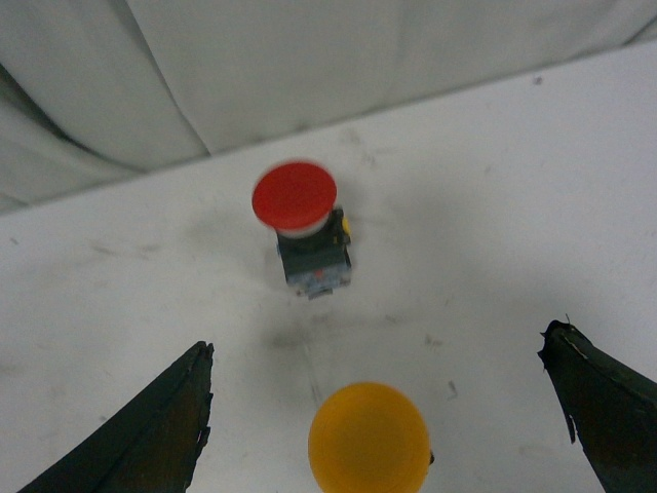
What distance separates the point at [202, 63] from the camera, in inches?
8.6 inches
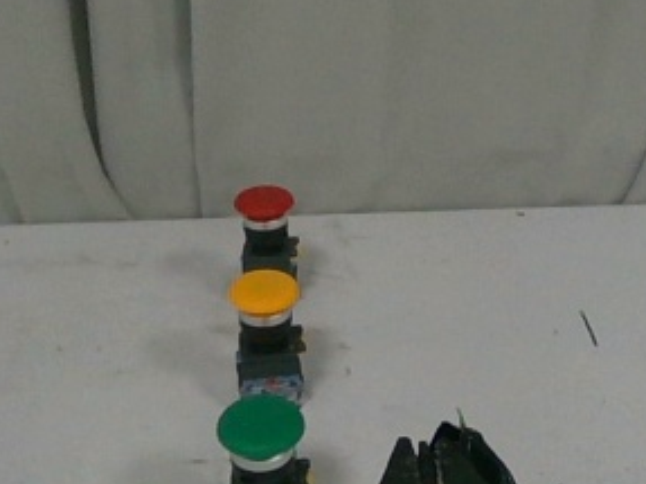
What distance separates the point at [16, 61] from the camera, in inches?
23.8 inches
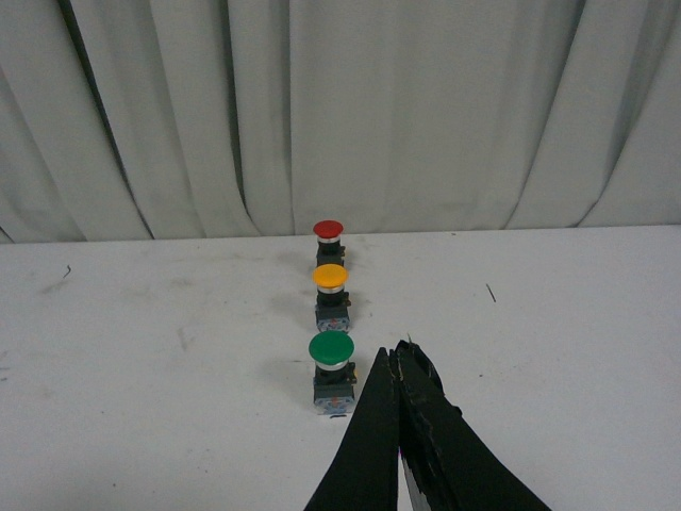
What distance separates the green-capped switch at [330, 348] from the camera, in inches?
13.7 inches
